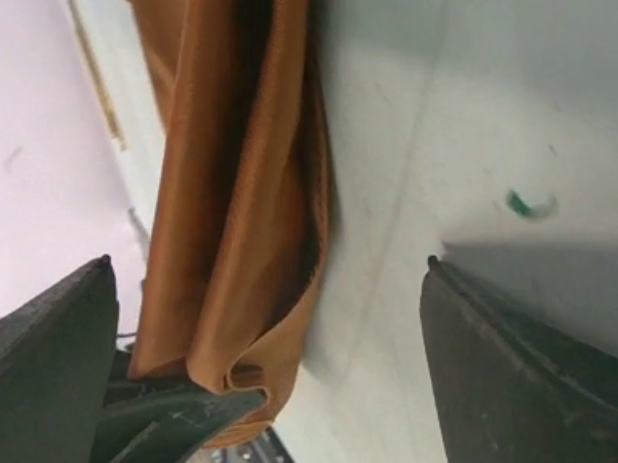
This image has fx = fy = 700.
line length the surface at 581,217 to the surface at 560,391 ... 0.03 metres
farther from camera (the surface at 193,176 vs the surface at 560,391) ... the surface at 193,176
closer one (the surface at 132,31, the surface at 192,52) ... the surface at 192,52
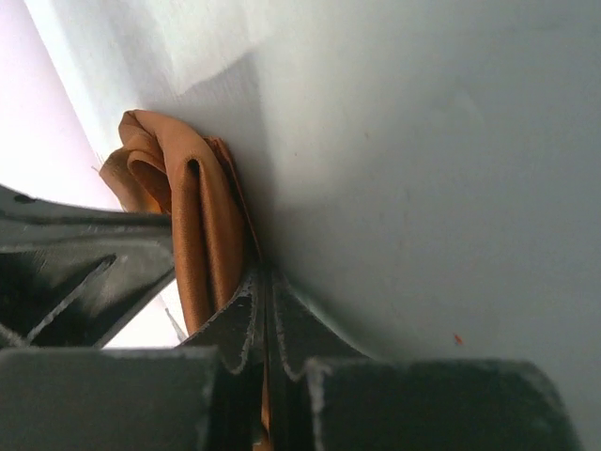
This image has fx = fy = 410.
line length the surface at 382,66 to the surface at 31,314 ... 0.16 metres
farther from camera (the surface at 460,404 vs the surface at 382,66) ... the surface at 382,66
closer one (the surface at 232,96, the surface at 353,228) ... the surface at 353,228
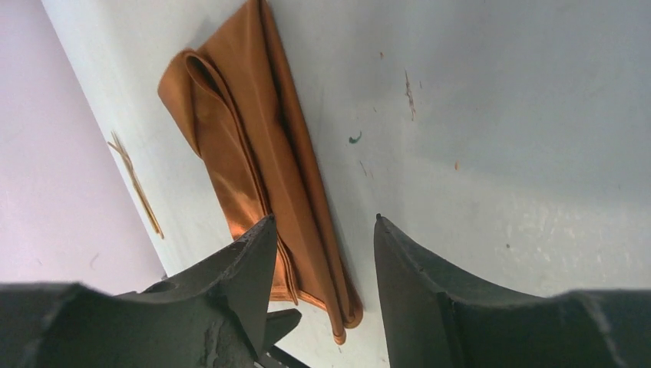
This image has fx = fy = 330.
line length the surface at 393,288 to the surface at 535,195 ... 0.08 metres
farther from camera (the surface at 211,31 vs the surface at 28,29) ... the surface at 28,29
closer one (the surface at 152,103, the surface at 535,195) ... the surface at 535,195
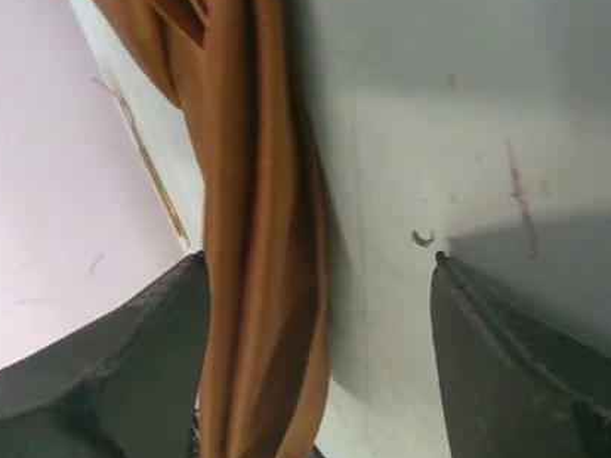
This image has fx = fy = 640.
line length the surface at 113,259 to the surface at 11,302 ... 0.15 metres
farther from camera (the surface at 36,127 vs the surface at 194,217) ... the surface at 36,127
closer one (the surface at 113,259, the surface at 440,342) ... the surface at 440,342
